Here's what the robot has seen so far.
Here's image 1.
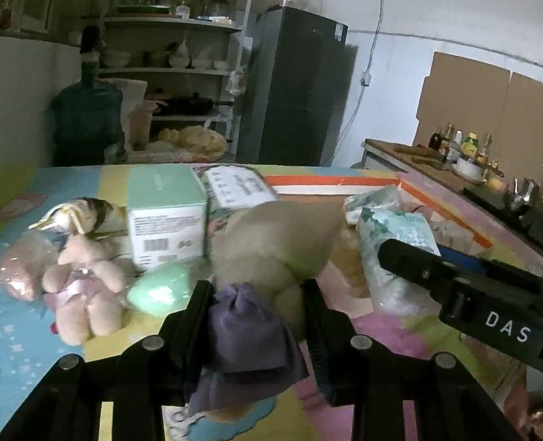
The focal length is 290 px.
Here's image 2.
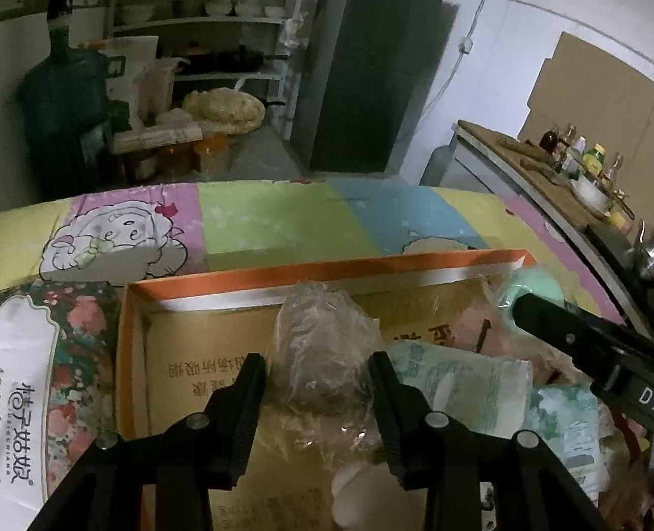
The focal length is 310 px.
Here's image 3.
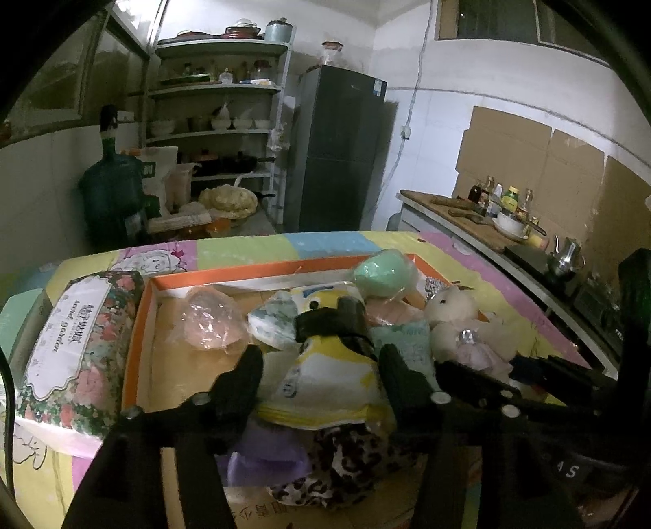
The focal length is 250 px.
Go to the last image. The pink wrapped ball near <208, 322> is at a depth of 0.15 m.
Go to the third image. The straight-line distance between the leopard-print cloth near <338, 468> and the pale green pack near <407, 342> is 0.09 m.
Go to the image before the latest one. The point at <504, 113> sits 1.26 m from the camera.
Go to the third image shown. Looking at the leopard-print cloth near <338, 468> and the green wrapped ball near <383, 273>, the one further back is the green wrapped ball.
